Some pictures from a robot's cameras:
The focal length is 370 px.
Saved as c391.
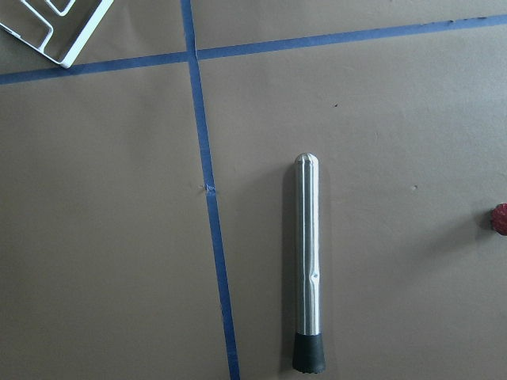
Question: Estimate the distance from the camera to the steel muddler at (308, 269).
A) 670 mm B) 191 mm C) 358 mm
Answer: C

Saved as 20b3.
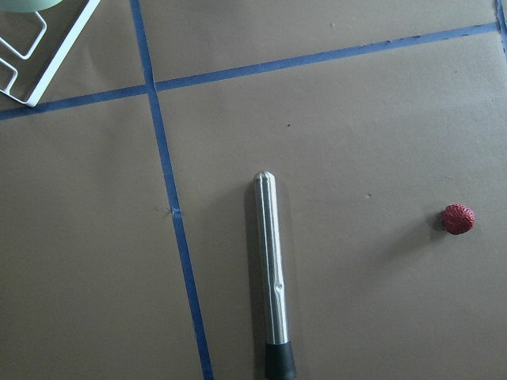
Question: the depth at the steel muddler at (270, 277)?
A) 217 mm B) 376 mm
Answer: B

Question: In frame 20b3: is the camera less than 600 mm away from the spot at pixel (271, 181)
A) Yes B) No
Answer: A

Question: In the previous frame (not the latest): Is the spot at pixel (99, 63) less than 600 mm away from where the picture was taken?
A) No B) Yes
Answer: B

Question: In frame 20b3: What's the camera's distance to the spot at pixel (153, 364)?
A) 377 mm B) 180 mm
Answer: A

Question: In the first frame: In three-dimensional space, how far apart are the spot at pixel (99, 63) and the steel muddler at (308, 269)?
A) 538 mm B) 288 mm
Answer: B

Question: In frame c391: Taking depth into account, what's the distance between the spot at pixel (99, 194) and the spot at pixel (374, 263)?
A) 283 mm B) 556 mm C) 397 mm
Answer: A

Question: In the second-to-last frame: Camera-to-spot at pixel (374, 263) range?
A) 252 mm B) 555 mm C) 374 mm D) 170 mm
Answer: C

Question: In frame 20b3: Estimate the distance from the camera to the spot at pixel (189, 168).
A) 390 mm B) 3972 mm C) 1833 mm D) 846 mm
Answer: A

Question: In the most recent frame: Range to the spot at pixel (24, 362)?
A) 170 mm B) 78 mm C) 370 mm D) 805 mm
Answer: C

